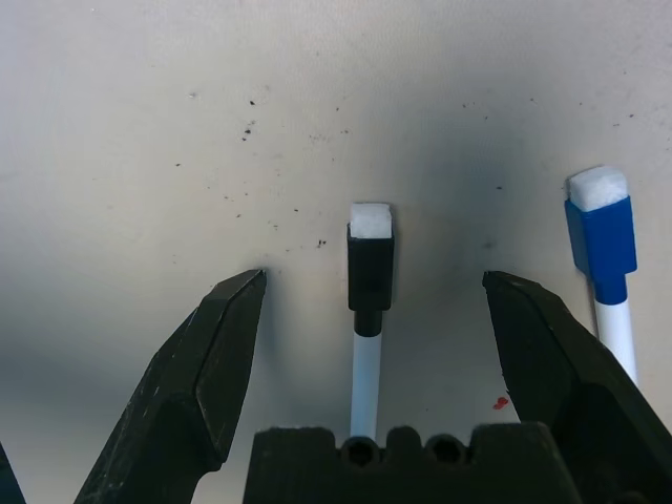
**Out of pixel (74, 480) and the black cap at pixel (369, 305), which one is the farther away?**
pixel (74, 480)

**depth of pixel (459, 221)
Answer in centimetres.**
around 12.2 centimetres

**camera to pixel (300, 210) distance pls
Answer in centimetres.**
around 12.1 centimetres

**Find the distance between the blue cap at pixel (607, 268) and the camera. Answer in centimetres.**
around 12.2 centimetres

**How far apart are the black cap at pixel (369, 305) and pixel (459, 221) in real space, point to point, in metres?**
around 0.037 metres

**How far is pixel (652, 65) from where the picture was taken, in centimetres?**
around 10.2 centimetres

